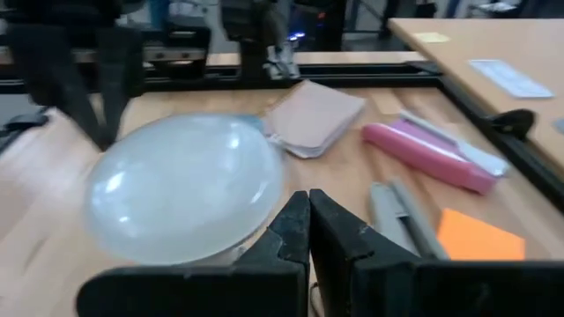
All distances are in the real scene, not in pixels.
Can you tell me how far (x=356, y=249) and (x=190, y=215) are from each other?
85 mm

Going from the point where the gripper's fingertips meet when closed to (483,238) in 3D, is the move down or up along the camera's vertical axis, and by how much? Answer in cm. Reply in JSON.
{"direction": "down", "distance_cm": 6.3}

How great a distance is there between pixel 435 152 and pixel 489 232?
0.350 feet

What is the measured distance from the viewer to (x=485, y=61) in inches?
26.34

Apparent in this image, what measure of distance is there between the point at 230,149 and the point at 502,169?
336 millimetres

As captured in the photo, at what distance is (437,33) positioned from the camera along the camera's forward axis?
32.36 inches

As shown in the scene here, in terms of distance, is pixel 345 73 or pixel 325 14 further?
pixel 325 14

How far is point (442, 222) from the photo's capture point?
305 mm

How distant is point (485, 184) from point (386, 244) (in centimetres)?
34.4

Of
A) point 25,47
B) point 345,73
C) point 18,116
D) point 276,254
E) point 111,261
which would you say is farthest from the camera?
point 345,73

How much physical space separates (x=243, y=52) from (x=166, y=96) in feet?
0.525

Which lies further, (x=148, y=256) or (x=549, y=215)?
(x=549, y=215)

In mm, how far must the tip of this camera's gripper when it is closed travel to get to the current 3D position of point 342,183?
256

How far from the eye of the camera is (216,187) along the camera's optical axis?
13.3cm

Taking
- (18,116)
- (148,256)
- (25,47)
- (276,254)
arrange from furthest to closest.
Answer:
(18,116), (25,47), (148,256), (276,254)

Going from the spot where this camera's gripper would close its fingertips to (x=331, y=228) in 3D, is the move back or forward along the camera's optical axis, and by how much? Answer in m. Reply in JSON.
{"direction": "back", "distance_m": 0.036}

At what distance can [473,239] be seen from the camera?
0.291m

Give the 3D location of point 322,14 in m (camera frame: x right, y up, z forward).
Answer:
(0.311, 1.126, 2.226)

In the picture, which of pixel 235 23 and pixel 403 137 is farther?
pixel 235 23

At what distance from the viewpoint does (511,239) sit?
29.1 cm

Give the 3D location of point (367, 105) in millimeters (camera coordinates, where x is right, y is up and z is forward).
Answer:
(148, 93, 498)

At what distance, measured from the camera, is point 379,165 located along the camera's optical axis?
0.381m

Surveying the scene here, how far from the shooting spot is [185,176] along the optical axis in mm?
137

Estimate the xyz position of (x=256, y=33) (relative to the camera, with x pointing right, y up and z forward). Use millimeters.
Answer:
(-45, 213, 484)

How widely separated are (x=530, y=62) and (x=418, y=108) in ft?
1.339

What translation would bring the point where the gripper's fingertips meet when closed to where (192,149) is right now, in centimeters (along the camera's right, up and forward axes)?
(-5.7, 2.3, 3.8)

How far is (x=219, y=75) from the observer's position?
21.59 inches
